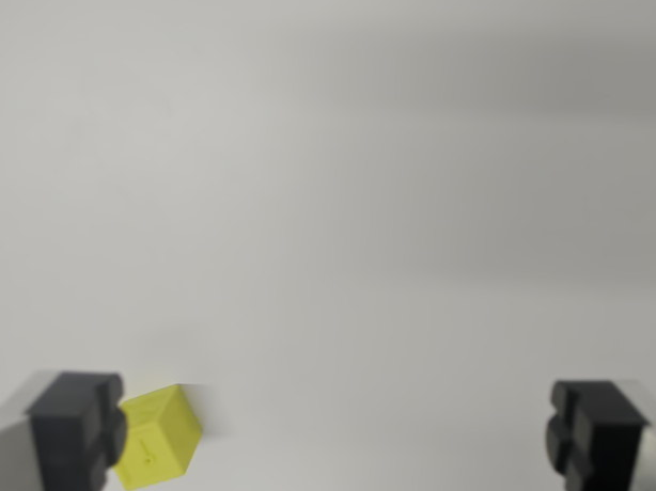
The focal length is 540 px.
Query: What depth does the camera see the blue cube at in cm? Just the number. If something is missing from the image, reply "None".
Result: None
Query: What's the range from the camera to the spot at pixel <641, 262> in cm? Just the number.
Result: 43.4
